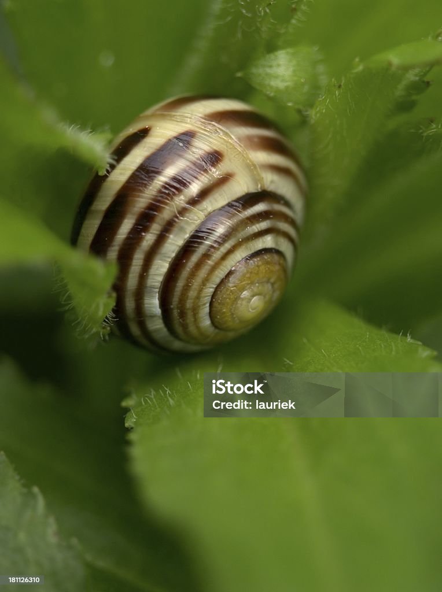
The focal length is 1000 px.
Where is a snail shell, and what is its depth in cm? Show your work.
Pixel: (194, 222)
Edge pixels: (169, 348), (221, 98)
Size in pixels = √((221 − 169)² + (348 − 98)²) = 255 px
True size ≈ 2.0 cm
Depth = focal length × true size / size in pixels = 1000 × 2.0 / 255 = 7.8 cm
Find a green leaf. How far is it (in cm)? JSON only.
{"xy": [289, 76], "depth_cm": 8.1}
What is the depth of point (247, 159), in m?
0.08
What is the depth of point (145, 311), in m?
0.08
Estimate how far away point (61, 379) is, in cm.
9.6
